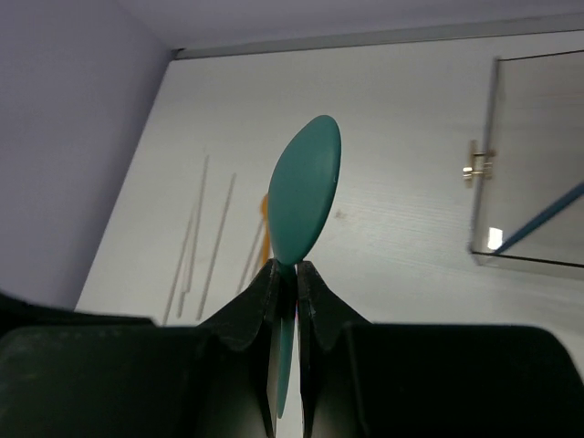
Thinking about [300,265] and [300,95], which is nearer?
[300,265]

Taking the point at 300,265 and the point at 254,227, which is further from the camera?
the point at 254,227

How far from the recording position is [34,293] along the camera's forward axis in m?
0.662

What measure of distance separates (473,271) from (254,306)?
13.72 inches

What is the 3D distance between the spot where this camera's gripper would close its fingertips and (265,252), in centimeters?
36.1

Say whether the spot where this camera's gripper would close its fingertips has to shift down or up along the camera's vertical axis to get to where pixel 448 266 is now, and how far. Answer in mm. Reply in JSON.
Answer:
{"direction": "down", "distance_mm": 33}

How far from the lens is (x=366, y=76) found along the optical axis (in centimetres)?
50.8

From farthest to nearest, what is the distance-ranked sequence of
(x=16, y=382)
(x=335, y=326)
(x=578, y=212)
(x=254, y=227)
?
(x=254, y=227) → (x=578, y=212) → (x=335, y=326) → (x=16, y=382)

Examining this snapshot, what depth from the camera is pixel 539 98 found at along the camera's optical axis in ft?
1.279

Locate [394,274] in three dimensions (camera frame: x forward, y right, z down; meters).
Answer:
(0.413, 0.122, 0.065)

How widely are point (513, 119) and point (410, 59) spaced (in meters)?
0.160

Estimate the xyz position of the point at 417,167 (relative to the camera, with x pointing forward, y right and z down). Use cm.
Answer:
(43.6, 15.6, -6.1)

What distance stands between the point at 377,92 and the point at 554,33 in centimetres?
20.3

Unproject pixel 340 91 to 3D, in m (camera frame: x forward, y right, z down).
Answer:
(0.523, 0.076, -0.183)

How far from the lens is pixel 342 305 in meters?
0.094

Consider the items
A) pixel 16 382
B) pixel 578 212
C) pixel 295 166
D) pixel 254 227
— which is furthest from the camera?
pixel 254 227

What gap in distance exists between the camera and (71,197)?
68.3 centimetres

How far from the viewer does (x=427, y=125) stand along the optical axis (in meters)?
0.444

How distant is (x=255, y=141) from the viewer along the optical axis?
1.888 feet

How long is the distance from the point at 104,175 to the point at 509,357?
805mm

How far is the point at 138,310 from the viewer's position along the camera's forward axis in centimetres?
60.0

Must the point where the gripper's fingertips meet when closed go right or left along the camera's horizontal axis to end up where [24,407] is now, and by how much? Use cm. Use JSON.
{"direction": "left", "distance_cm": 2.2}

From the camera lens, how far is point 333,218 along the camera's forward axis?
0.472m

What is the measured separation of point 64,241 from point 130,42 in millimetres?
415

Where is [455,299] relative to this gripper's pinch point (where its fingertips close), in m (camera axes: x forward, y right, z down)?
(0.227, 0.175, 0.066)

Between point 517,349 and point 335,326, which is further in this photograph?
point 335,326

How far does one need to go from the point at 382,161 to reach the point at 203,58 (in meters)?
0.452
